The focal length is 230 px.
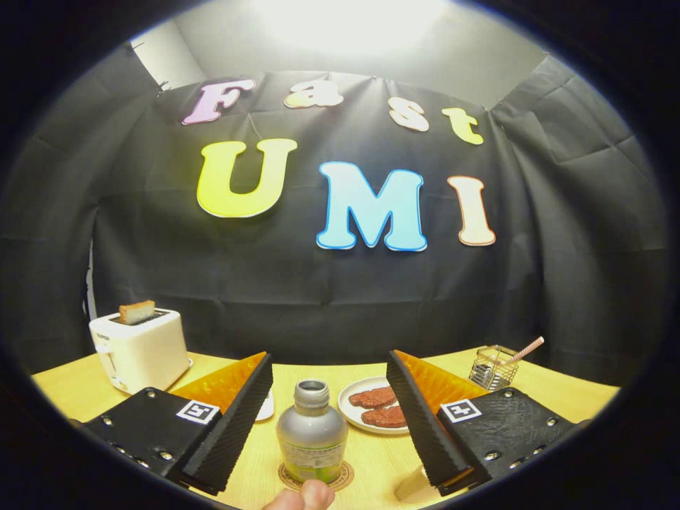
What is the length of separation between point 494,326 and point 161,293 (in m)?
1.113

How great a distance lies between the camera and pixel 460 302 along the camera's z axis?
660 millimetres

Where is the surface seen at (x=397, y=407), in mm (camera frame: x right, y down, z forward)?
(98, 289, 298)

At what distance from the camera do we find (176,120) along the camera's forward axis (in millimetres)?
562

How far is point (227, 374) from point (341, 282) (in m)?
0.507

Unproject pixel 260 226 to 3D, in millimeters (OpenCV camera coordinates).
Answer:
(-208, -88, 581)

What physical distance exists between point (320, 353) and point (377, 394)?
262 millimetres

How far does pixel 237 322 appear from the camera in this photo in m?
0.547

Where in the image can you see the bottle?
(312, 432)

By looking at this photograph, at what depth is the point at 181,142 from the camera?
561 millimetres

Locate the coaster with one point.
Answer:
(343, 479)

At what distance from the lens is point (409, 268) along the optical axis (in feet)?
2.094

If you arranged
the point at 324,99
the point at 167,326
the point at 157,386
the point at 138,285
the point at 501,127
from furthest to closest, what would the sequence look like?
1. the point at 501,127
2. the point at 324,99
3. the point at 138,285
4. the point at 167,326
5. the point at 157,386

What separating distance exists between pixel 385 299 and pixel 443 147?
2.158 ft

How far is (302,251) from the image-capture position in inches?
23.33

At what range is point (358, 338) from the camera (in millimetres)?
593

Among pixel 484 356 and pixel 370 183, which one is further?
pixel 370 183

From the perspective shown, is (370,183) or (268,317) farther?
(370,183)

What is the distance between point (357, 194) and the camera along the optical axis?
633 mm
